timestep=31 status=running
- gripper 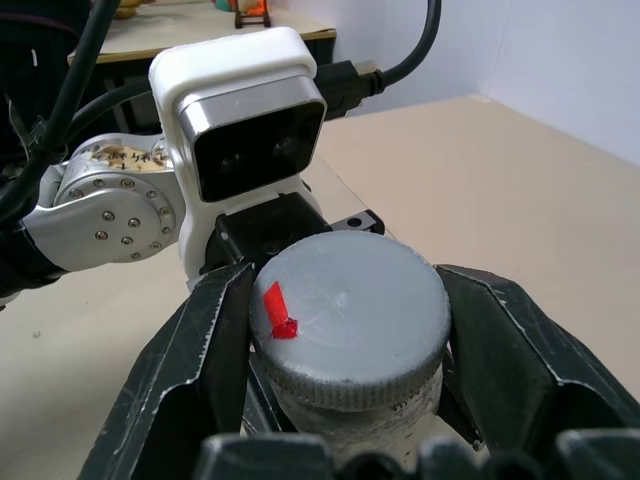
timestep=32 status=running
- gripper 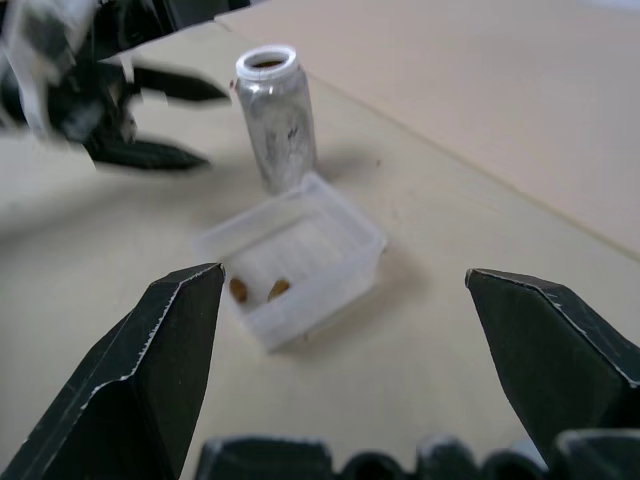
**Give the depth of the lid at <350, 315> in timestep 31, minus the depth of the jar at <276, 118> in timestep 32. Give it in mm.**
-211

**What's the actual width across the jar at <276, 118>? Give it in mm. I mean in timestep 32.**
52

